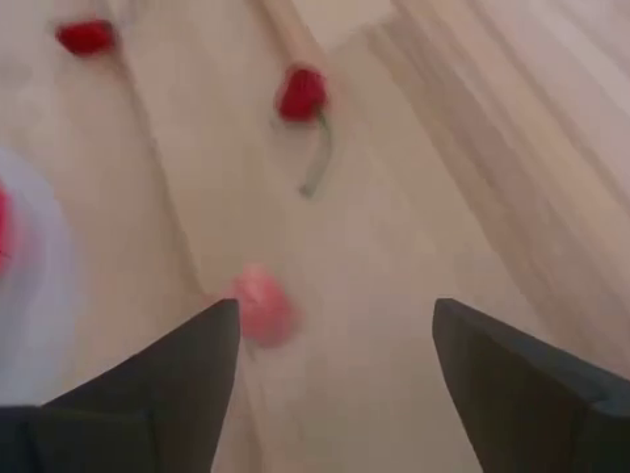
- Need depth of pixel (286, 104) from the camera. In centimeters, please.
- 18 cm
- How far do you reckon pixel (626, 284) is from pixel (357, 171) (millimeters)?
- 105 mm
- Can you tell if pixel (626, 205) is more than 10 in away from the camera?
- nope
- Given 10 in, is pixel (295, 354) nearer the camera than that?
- yep
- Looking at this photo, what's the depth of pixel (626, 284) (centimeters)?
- 15 cm
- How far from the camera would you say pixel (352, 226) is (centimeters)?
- 17 cm
